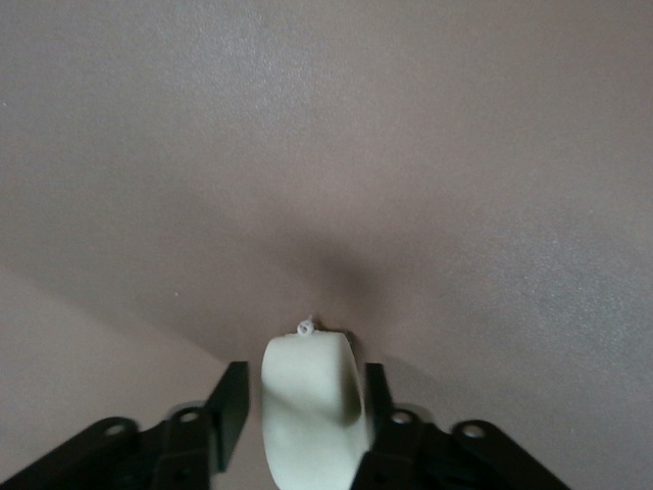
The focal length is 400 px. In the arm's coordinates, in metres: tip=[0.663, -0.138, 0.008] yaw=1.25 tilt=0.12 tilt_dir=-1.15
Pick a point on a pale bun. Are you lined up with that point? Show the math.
Pale bun: at (309, 407)
Going straight down, the gripper lands at: (304, 399)
Error right in the picture: about 0.004 m
Error up in the picture: about 0.007 m (as if seen from straight overhead; perspective puts the point's pixel below the landing spot)
Picture right, in the arm's axes = (cos(yaw), sin(yaw)) = (cos(1.25), sin(1.25)) = (0.315, 0.949)
Picture up, in the arm's axes = (-sin(yaw), cos(yaw)) = (-0.949, 0.315)
Move = error right * picture right + error up * picture up = 0.004 * (0.315, 0.949) + 0.007 * (-0.949, 0.315) = (-0.005, 0.006) m
Goal = tip + move = (0.663, -0.138) + (-0.005, 0.006) = (0.658, -0.132) m
Distance to move = sqrt((-0.005)^2 + 0.006^2) = 0.008 m
Lined up (within 0.02 m)? 0.008 < 0.02, so yes
